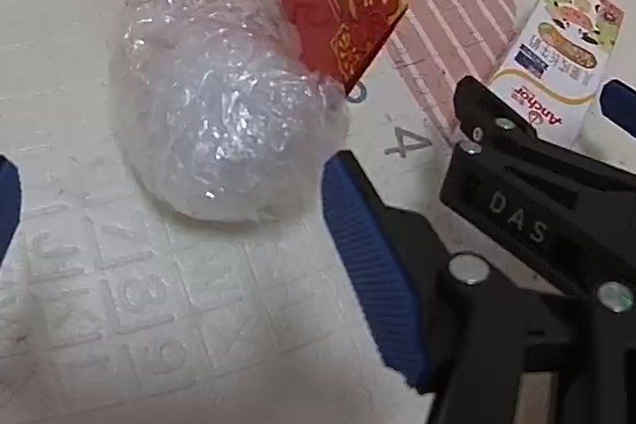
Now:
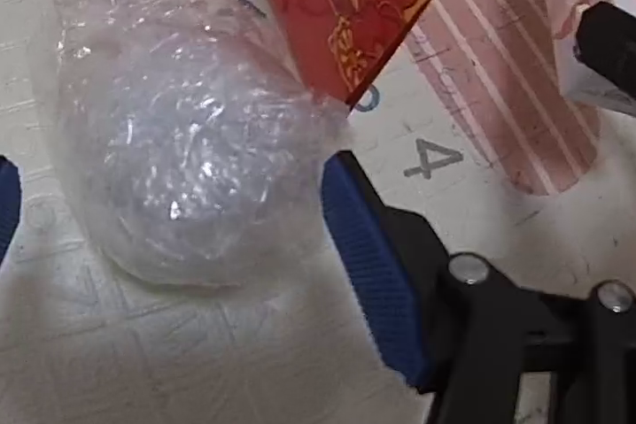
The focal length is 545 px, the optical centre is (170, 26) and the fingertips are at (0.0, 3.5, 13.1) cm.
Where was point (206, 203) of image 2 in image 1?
[241, 148]
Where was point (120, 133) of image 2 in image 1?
[180, 98]
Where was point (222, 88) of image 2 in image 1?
[256, 68]
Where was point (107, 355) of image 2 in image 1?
[154, 280]
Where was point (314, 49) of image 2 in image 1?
[318, 49]
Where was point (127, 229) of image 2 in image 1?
[181, 169]
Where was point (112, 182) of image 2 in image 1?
[172, 135]
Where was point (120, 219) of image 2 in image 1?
[177, 161]
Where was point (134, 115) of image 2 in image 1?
[190, 86]
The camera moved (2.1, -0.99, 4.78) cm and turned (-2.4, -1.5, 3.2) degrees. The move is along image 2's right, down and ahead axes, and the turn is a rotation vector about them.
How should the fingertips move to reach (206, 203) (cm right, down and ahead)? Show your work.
In image 1: (241, 148)
Lens distortion: small
With the camera's turn undone = (241, 148) rotated by (2.4, 1.5, -3.2) degrees = (261, 120)
Shift in y = 120 - 203 = -83 px
Pixels from centre = 120 - 26 = 94 px
Depth = (focal length * move down - pixels from centre * move ahead) / shift = (545 * (-0.99) - 94 * 4.78) / (-83) = (-539.55 - 449.32) / (-83) = -988.87 / (-83) = 11.9 cm
Right of the camera = (x - centre x) * depth / focal length = (206 - 170) * 11.9 / 545 = 0.8 cm
Down from the camera = (y - centre y) * depth / focal length = (203 - 26) * 11.9 / 545 = 3.9 cm
From the fingertips = (right, down, depth) - fingertips = (0.8, 3.9, 11.9) - (0.0, 3.5, 13.1) = (0.8, 0.4, -1.2) cm
Would closing now pinch that exact spot? yes
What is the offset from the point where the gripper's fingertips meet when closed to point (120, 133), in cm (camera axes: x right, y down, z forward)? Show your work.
In image 1: (180, 98)
Lens distortion: small
With the camera's turn undone = (180, 98) rotated by (2.4, 1.5, -3.2) degrees = (198, 74)
Shift in x = 198 - 120 = 78 px
Pixels from centre = 198 - 170 = 28 px
Depth = (focal length * move right - pixels from centre * move ahead) / shift = (545 * 2.1 - 28 * 4.78) / 78 = (1144.5 - 133.84) / 78 = 1010.66 / 78 = 13.0 cm
Right of the camera = (x - centre x) * depth / focal length = (120 - 170) * 13.0 / 545 = -1.2 cm
Down from the camera = (y - centre y) * depth / focal length = (133 - 26) * 13.0 / 545 = 2.6 cm
From the fingertips = (right, down, depth) - fingertips = (-1.2, 2.6, 13.0) - (0.0, 3.5, 13.1) = (-1.2, -0.9, -0.1) cm
Would closing now pinch that exact spot? yes
